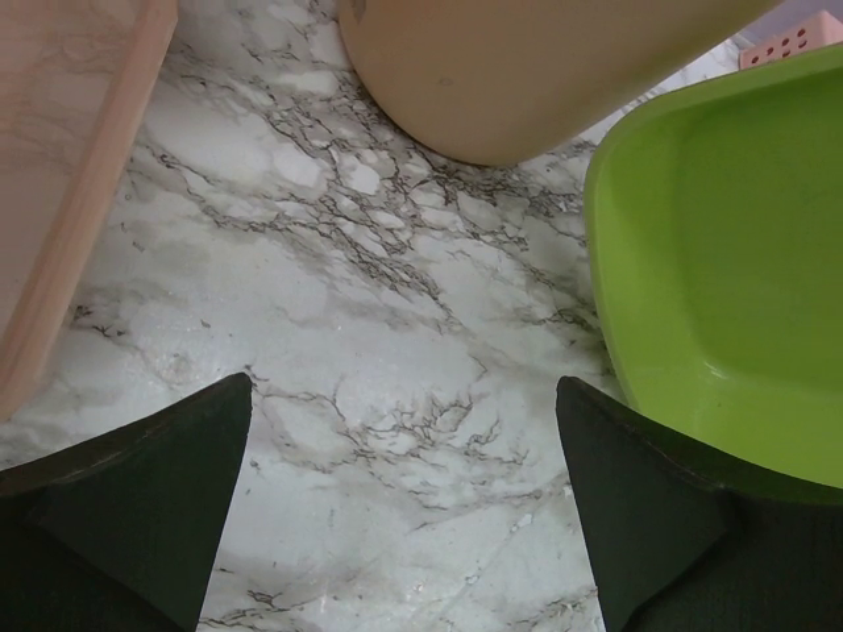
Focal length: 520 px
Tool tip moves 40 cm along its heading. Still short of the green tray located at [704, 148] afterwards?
No.
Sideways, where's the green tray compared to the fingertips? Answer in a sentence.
It's 16.4 cm to the right.
